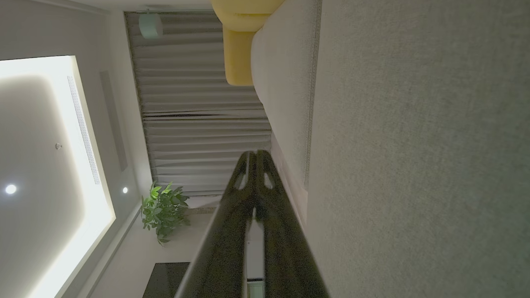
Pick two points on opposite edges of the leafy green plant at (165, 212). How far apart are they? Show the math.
Physical span ≈ 69.1 cm
Opposite edges: (161, 187), (169, 234)
Apparent span = √((169 - 161)² + (234 - 187)²) = 48 px
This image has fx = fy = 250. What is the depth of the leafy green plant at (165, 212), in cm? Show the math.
Depth = focal length · physical span / apparent span = 250 · 69.1 / 48 = 359.9 cm
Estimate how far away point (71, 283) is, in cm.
235.3
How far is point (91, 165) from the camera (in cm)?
285.7
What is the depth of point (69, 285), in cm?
231.8
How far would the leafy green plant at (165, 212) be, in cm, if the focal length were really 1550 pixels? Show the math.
Depth = focal length · physical span / apparent span = 1550 · 69.1 / 48 = 2231.4 cm
